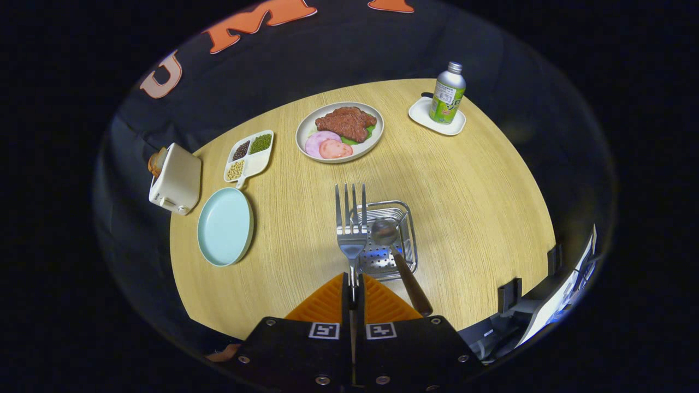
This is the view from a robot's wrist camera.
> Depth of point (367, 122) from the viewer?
Approximately 35.3 cm
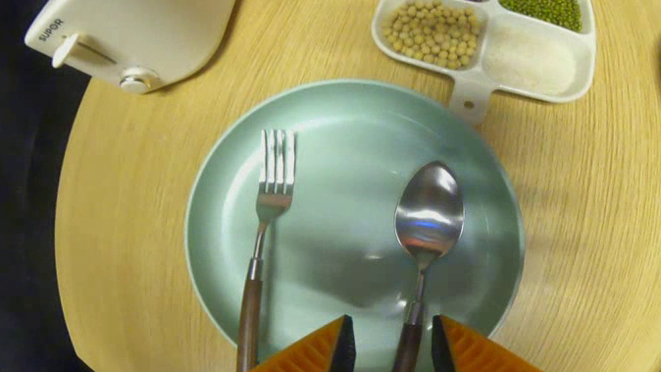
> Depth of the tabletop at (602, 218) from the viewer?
Approximately 15.4 cm
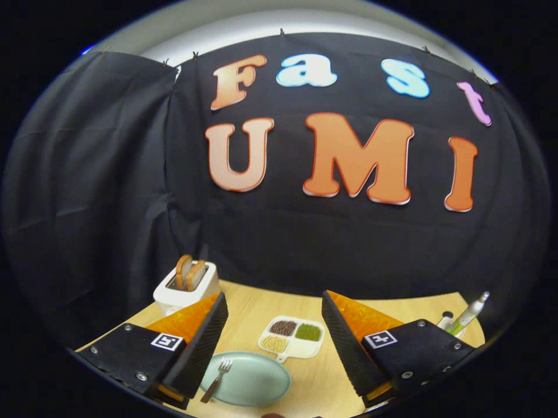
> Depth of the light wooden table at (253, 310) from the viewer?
Approximately 51.6 cm
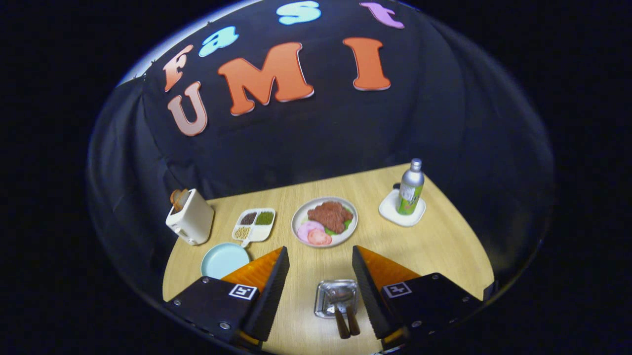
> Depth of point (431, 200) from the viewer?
Approximately 46.5 cm
